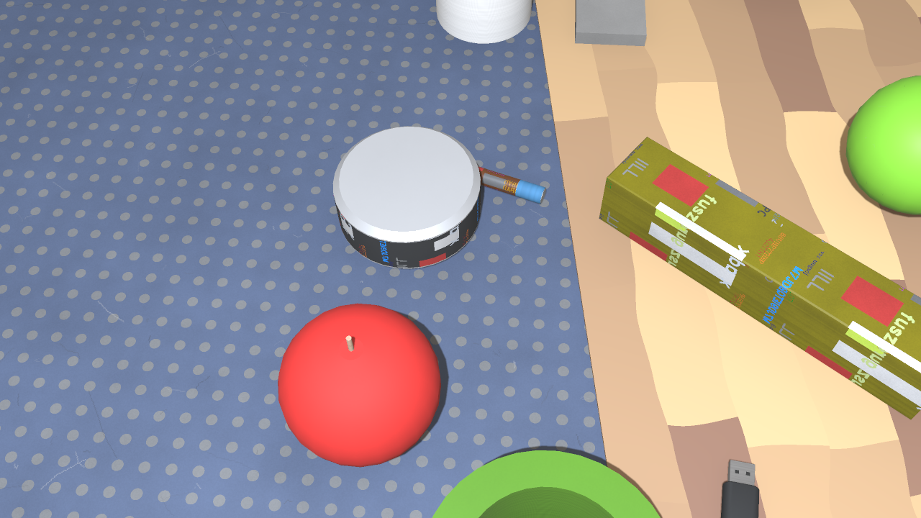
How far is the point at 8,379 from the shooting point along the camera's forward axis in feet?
1.594

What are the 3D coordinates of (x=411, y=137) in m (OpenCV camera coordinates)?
(-0.029, -0.072, 0.531)

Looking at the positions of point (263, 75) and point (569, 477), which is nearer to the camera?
point (569, 477)

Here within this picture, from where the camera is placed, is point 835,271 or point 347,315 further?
point 835,271

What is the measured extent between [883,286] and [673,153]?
131 mm

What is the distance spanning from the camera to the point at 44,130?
0.586 metres

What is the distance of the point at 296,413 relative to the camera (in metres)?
0.413

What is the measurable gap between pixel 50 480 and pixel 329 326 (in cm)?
17.0

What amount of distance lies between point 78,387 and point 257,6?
1.008ft

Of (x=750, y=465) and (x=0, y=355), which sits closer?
(x=750, y=465)

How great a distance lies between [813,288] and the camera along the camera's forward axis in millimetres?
459

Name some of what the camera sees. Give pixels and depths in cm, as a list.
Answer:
- battery (511, 185): 54.1 cm
- USB stick (740, 492): 43.2 cm

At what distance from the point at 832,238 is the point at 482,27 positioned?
26.4cm

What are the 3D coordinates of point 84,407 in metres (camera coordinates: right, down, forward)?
(-0.199, 0.079, 0.476)

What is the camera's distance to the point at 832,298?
45.6 cm

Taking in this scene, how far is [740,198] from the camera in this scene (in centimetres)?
49.2

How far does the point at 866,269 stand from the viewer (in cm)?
46.5

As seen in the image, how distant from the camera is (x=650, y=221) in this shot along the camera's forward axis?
0.502 metres
